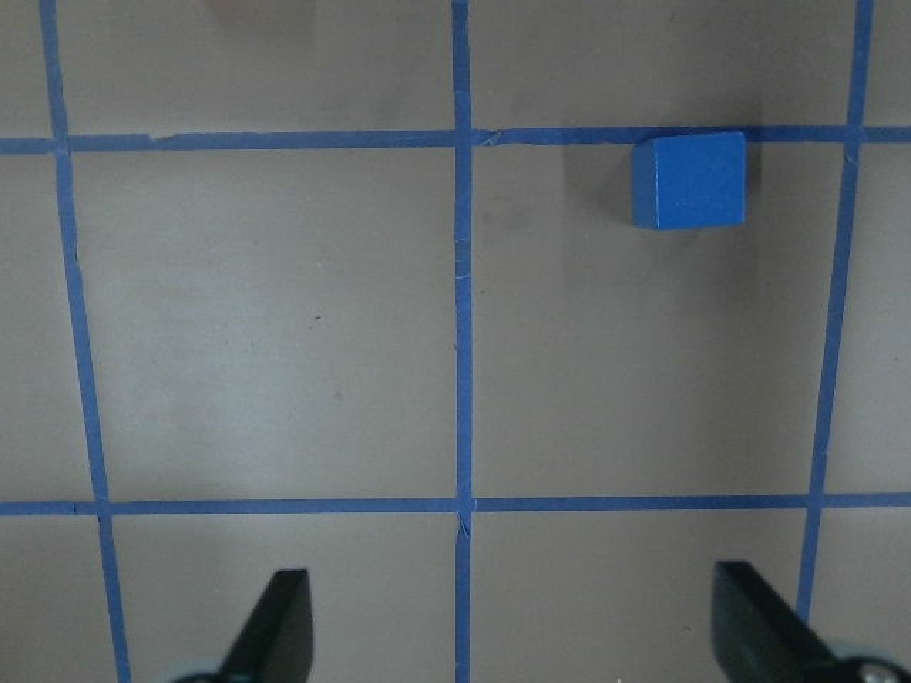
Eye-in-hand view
Question: How do I reposition the tool tip sideways and up or down so it's aimed at the blue block at <688, 177>? No need to be exact. Reply in plain English.
Answer: Aligning the claw with the blue block at <688, 177> in the gripper's frame takes 11 cm to the right and 13 cm up.

Question: How far does the blue block at <688, 177> lie from the point of view of this shot? No need to be exact. Reply in plain English.
Answer: The range from the camera to the blue block at <688, 177> is 36 cm.

